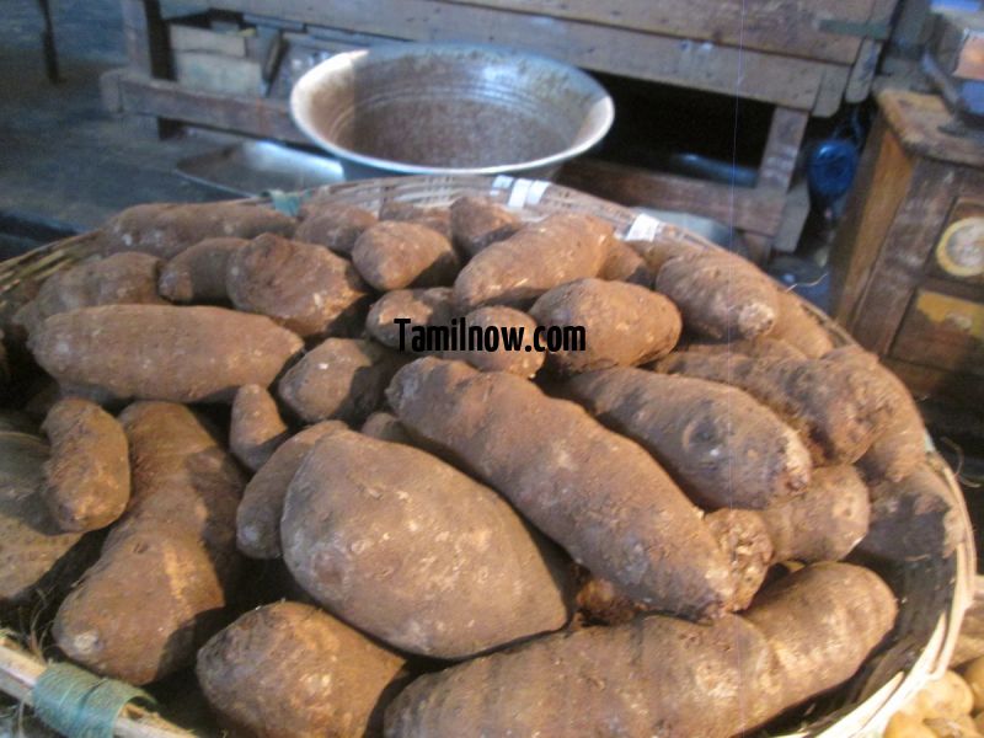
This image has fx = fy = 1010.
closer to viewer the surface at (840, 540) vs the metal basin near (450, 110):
surface at (840, 540)
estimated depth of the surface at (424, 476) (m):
0.7
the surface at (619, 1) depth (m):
1.4
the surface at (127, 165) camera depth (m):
1.7
